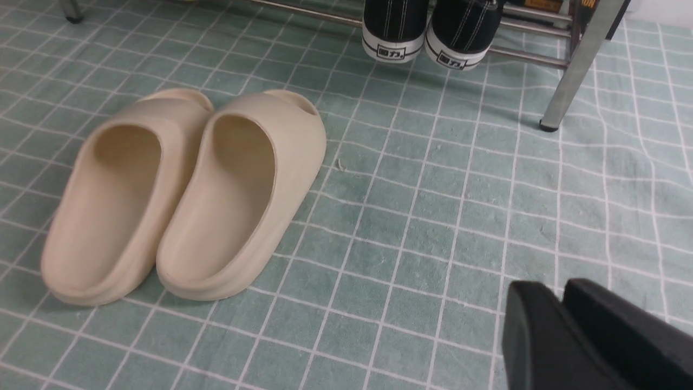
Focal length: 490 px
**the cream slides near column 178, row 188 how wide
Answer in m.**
around 0.216 metres

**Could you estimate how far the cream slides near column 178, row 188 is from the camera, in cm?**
around 45.8 centimetres

